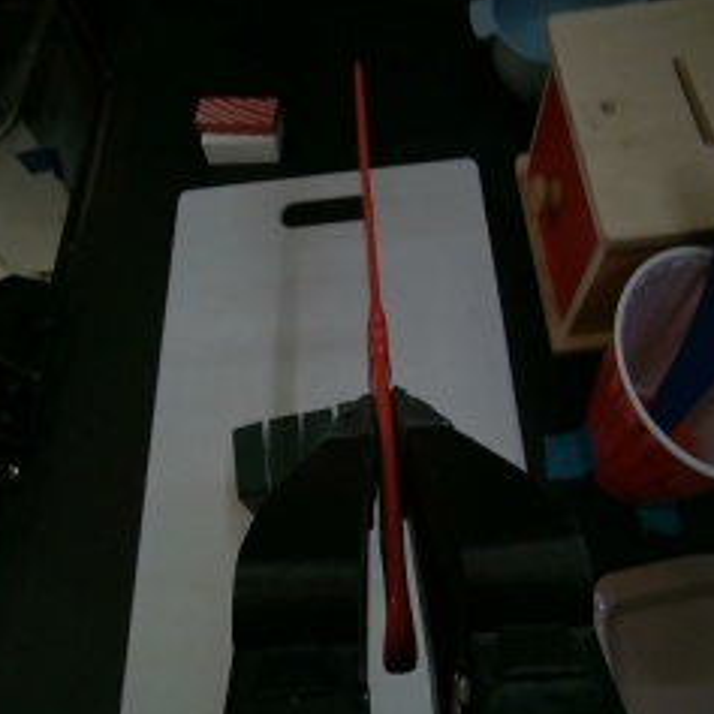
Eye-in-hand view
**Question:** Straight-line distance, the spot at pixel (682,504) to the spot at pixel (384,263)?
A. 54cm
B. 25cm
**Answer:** B

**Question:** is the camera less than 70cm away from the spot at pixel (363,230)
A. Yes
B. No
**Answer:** A

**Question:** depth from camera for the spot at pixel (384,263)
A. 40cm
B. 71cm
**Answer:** A

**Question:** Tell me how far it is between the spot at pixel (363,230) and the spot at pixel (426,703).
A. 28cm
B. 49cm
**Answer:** A

